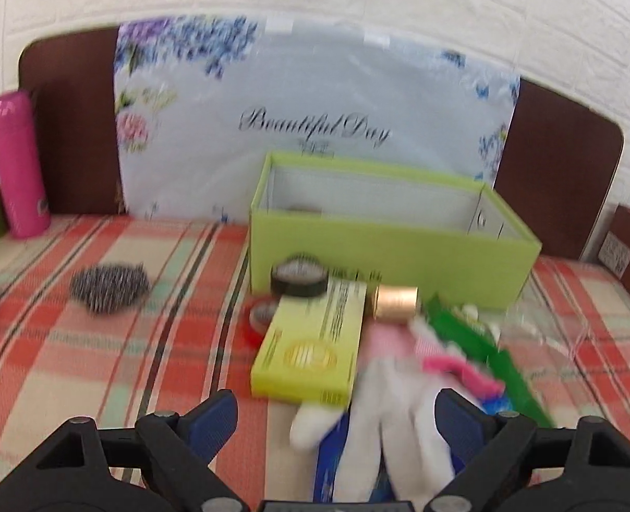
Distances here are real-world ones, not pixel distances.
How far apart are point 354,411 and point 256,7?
1.396 feet

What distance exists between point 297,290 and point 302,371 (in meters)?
0.077

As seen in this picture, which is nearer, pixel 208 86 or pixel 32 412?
pixel 32 412

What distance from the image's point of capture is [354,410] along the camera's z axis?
0.237 metres

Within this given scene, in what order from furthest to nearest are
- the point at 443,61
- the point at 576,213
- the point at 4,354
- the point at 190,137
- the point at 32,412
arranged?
1. the point at 576,213
2. the point at 190,137
3. the point at 443,61
4. the point at 4,354
5. the point at 32,412

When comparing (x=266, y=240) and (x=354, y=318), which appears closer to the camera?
(x=354, y=318)

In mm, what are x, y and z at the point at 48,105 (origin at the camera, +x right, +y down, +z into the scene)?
(-352, -210, 396)

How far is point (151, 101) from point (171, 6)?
0.401 feet

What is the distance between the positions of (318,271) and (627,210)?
0.532 metres

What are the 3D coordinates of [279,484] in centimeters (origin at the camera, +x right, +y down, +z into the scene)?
(-2.4, 14.3, 21.4)

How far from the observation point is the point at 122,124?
41.3 cm

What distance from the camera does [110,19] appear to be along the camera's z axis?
1.198 feet

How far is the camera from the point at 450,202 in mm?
478

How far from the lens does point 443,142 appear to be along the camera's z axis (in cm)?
44.5

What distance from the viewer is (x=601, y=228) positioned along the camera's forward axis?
52.8 centimetres

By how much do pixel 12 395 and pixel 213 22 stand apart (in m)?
0.413

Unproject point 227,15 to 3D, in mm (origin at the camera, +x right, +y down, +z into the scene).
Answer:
(-101, -273, 370)

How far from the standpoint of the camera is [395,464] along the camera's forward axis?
0.198 meters

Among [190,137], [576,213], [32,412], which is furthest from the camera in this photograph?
[576,213]

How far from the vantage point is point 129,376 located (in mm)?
267

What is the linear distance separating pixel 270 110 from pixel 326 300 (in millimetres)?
240

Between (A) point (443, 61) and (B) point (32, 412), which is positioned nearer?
(B) point (32, 412)

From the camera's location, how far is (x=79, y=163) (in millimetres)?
439
